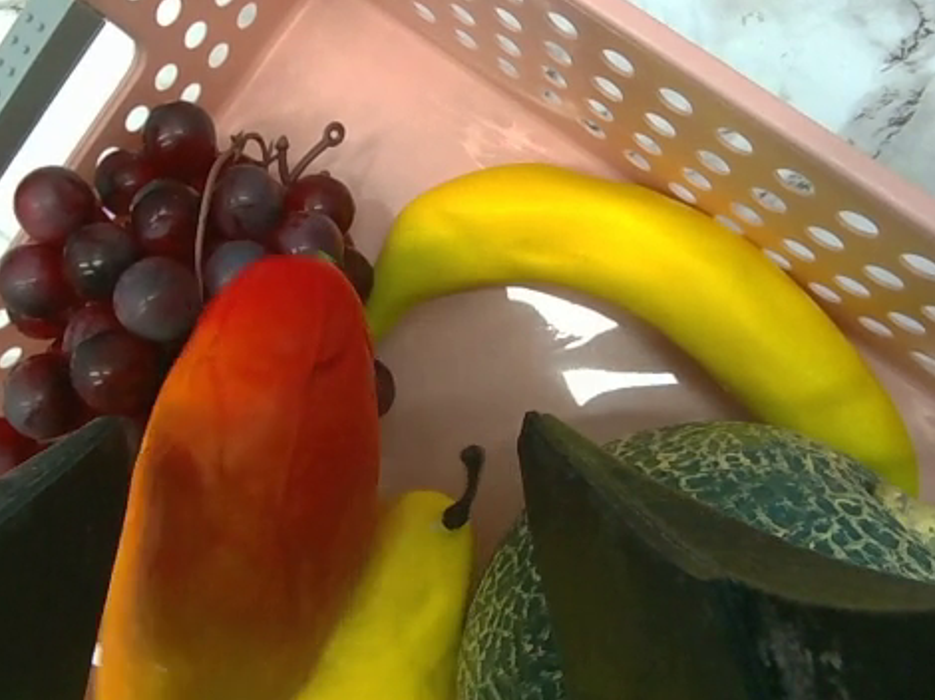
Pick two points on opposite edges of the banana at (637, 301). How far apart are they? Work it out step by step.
Actual span ≈ 12.7 cm
Endpoints: (391, 233), (866, 365)
Span in pixels = √((866 − 391)² + (365 − 233)²) = 493 px
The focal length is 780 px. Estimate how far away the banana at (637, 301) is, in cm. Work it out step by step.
Distance from the camera = focal length × actual span ÷ span in pixels = 780 × 12.7 ÷ 493 = 20.1 cm
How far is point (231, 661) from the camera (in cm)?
14.1
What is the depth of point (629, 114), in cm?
18.7
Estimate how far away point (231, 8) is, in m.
0.227
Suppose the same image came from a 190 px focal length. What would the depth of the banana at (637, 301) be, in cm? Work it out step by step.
Distance from the camera = focal length × actual span ÷ span in pixels = 190 × 12.7 ÷ 493 = 4.9 cm
